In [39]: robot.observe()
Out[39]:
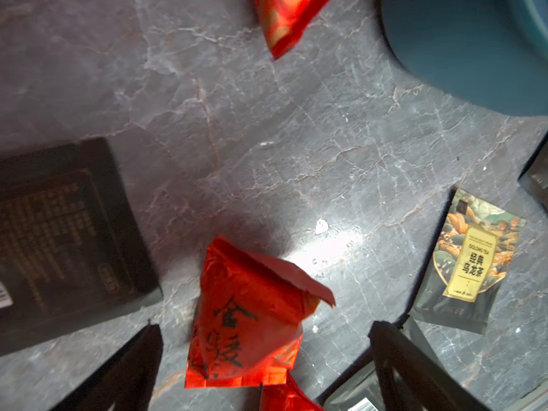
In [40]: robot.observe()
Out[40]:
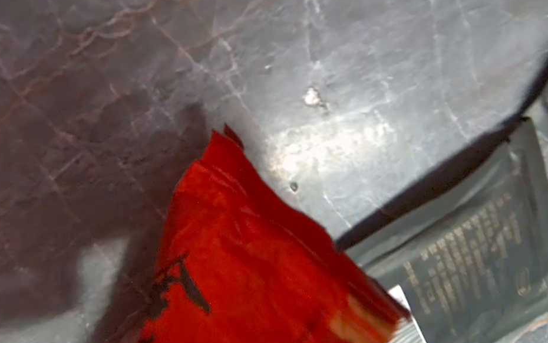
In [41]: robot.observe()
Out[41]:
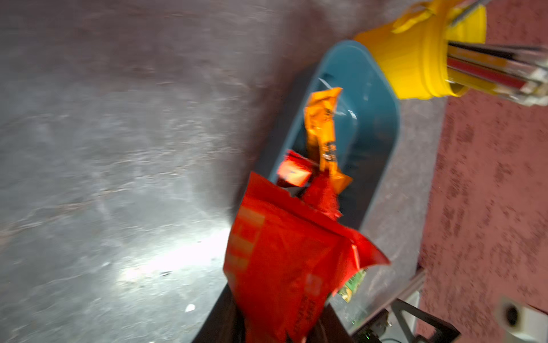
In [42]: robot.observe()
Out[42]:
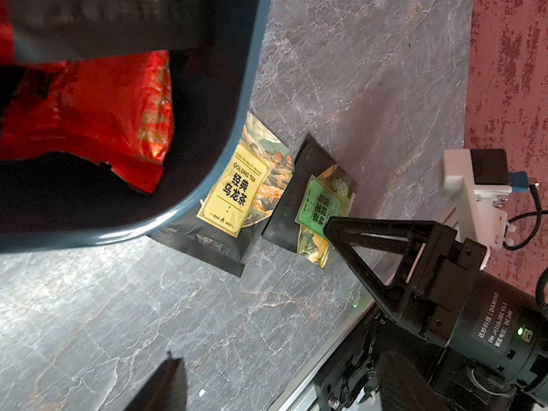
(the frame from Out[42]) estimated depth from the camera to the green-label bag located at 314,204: 276mm.
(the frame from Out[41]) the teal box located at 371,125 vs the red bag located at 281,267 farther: The teal box.
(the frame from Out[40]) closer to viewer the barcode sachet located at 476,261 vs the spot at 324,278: The spot at 324,278.
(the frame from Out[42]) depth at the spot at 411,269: 229mm.
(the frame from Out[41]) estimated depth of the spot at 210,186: 209mm.
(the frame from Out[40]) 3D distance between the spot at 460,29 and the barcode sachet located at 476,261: 73mm.
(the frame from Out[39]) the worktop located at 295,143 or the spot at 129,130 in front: The spot at 129,130.
